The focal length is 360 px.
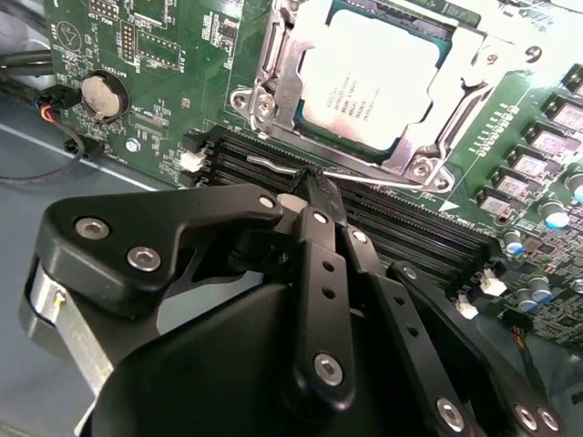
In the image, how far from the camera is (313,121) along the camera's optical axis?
0.15 metres

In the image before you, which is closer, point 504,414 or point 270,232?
point 504,414

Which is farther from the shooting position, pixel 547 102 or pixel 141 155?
pixel 141 155

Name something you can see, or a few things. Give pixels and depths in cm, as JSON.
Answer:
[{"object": "coin battery", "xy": [101, 96], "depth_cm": 17.2}, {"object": "cpu", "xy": [373, 76], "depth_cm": 13.1}]

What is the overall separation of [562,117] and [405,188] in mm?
61

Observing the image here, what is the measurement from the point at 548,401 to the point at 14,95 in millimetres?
331

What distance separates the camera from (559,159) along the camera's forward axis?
13.7 centimetres

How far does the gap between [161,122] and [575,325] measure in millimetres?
235

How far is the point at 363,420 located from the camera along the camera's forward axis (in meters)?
0.07

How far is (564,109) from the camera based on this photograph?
0.12 m

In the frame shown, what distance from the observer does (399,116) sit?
13.8 centimetres

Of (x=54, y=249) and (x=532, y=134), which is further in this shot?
(x=532, y=134)

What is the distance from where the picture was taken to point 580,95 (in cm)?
12.0

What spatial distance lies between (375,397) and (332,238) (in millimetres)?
51

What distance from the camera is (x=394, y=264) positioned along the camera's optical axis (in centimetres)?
12.6

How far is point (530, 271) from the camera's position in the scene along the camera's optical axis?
0.562 feet

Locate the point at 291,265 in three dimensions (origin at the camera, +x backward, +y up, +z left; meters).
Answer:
(-0.104, -0.014, 0.000)

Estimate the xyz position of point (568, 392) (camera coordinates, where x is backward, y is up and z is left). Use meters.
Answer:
(-0.162, -0.080, -0.126)
